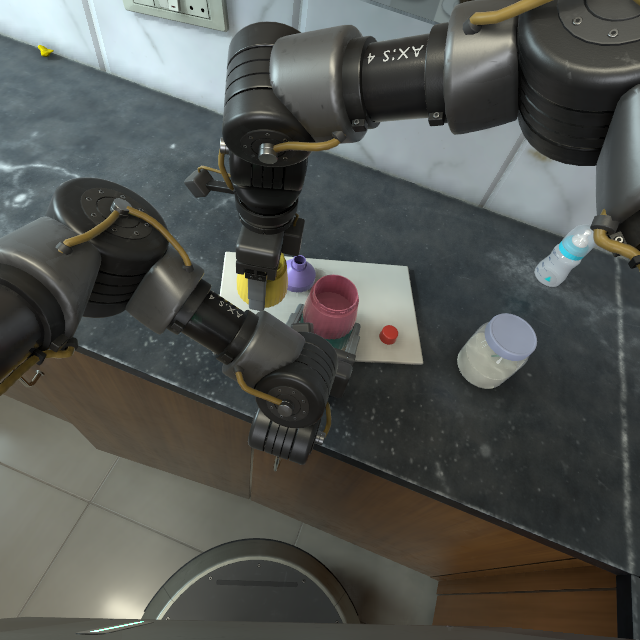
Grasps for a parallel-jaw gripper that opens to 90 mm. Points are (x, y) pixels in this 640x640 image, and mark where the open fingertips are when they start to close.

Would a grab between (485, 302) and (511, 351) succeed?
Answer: No

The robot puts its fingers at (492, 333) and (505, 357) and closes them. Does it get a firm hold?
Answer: No

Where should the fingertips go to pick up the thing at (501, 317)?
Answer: [[479, 323], [527, 365]]

